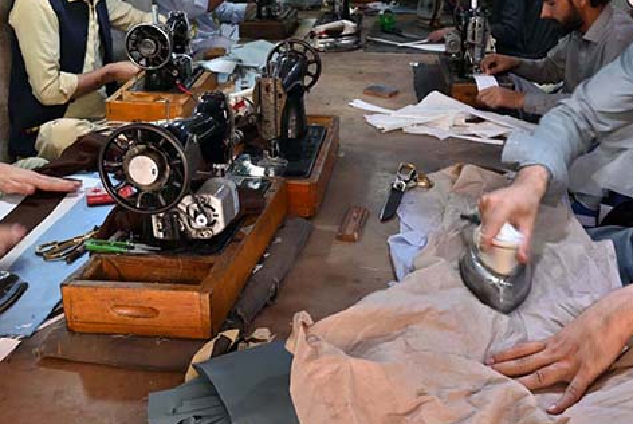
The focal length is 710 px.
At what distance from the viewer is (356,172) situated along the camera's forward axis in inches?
91.3

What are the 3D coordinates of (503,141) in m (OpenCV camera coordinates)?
(0.69, -0.26, 2.59)

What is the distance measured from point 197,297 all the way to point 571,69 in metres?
2.67

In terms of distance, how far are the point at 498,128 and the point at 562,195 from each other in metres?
0.83

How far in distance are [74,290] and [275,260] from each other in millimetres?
479

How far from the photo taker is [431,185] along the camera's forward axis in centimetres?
214

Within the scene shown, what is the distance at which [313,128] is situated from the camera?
236cm

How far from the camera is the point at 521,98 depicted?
9.84 ft

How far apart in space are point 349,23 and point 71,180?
263 cm

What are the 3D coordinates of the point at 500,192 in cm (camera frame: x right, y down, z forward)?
(45, -5, 171)

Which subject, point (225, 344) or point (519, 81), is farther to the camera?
point (519, 81)

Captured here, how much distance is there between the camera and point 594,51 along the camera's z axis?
3251mm

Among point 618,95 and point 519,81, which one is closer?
point 618,95

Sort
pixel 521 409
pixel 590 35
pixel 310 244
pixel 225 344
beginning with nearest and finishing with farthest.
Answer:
1. pixel 521 409
2. pixel 225 344
3. pixel 310 244
4. pixel 590 35

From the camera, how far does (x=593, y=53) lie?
10.7 feet

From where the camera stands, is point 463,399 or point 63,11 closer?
point 463,399

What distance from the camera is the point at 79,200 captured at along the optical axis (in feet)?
6.73

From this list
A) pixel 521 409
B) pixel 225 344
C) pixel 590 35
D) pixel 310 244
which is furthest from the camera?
pixel 590 35

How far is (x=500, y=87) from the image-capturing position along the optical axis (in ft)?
10.1

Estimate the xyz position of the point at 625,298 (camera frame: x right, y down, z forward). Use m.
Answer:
(0.60, 0.17, 1.38)

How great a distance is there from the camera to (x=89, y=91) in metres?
3.49

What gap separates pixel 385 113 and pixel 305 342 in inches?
74.7

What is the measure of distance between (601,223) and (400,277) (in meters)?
1.15
